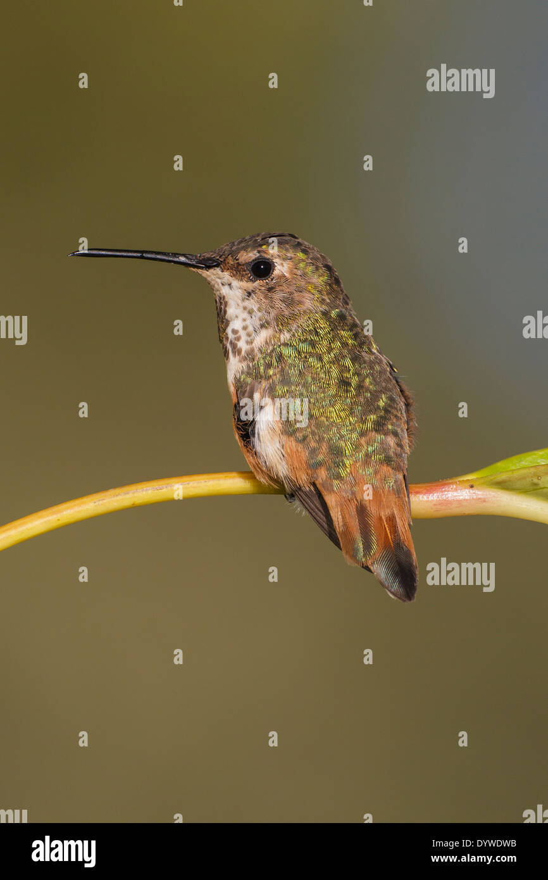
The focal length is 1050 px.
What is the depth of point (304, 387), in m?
0.125
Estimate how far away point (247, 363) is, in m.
0.130
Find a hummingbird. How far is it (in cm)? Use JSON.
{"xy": [318, 388], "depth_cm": 12.5}
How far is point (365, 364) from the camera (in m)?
0.129
